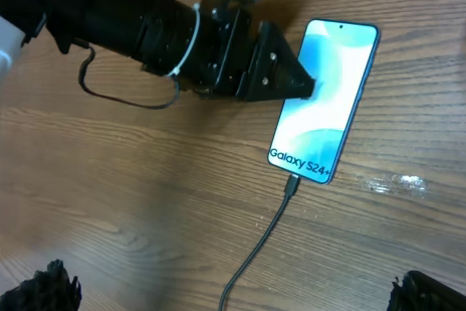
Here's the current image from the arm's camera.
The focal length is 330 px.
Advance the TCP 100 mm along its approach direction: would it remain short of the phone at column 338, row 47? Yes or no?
yes

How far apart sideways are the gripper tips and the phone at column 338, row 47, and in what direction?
right by 0.091 m

